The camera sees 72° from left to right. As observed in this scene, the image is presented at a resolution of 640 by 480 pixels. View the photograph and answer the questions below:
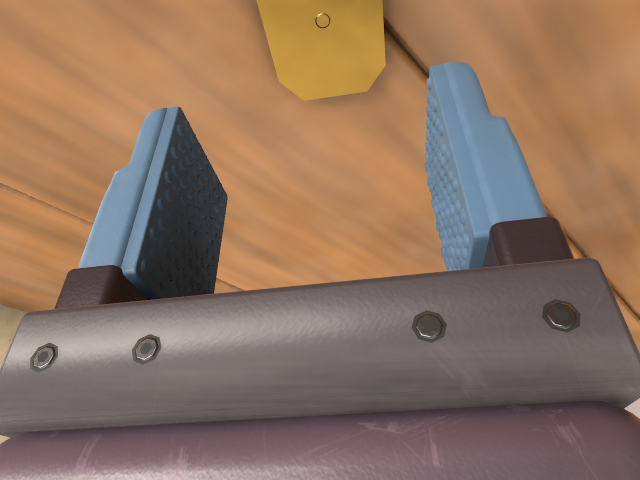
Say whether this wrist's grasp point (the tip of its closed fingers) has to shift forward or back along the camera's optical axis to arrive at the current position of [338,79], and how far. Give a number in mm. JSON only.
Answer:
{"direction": "forward", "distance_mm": 38}

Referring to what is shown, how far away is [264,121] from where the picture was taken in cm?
18.6

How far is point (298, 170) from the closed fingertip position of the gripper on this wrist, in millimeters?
82

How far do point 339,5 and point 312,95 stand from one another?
0.117 ft

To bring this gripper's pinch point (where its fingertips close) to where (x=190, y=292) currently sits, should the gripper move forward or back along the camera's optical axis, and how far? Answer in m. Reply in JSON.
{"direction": "back", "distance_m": 0.019}

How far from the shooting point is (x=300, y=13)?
5.73 inches

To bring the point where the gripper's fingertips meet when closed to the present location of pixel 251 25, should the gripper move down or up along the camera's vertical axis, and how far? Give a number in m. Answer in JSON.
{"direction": "up", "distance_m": 0.045}

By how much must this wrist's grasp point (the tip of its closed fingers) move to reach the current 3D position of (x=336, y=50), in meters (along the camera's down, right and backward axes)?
(-0.038, 0.008, -0.028)

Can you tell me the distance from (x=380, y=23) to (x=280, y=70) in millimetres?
39

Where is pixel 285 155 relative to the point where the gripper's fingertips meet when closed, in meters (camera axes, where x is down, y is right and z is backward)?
(-0.010, -0.014, -0.074)

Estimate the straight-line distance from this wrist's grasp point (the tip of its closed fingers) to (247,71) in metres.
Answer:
0.058

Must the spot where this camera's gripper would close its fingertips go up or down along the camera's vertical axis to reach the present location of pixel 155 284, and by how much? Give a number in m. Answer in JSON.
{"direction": "down", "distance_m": 0.038}

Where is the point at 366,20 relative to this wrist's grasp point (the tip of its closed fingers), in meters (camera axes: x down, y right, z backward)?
(-0.045, 0.017, -0.020)

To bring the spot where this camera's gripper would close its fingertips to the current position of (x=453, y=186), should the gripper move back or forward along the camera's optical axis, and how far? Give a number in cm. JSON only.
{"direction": "back", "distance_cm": 3.9}

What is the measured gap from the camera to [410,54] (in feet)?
0.553

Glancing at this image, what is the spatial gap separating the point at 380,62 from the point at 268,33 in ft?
0.135

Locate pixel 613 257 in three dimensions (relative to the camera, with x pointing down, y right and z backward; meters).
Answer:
(0.011, 0.182, -0.273)

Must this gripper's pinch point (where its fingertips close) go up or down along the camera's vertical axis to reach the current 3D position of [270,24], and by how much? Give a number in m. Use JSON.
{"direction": "up", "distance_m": 0.044}

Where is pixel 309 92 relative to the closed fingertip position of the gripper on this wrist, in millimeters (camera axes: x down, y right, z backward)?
(-28, -2, -42)

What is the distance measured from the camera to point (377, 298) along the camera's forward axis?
67 millimetres
